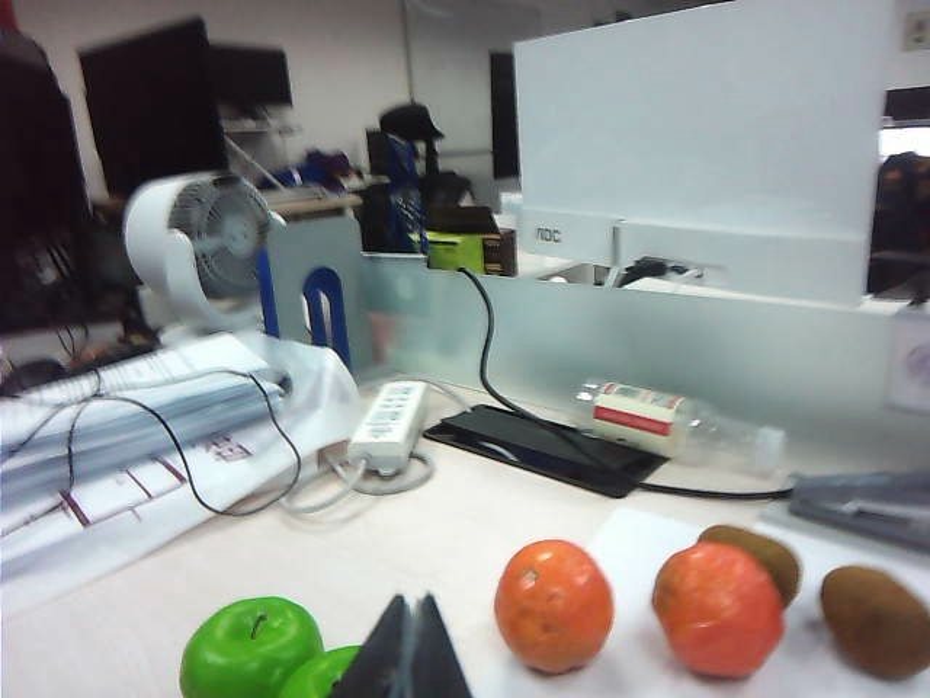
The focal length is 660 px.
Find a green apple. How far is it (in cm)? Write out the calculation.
Pixel: (250, 646)
Edge pixels: (186, 647), (321, 647)
Apparent size = 321 - 186 = 135 px
Physical size ≈ 7.7 cm
Depth = focal length · physical size / apparent size = 660 · 7.7 / 135 = 37.6 cm
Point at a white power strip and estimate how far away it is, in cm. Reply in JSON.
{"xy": [385, 436], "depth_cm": 68.2}
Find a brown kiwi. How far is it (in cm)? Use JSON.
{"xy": [773, 556], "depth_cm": 44.8}
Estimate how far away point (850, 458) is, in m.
0.613
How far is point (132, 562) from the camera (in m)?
0.576
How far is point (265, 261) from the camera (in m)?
0.873
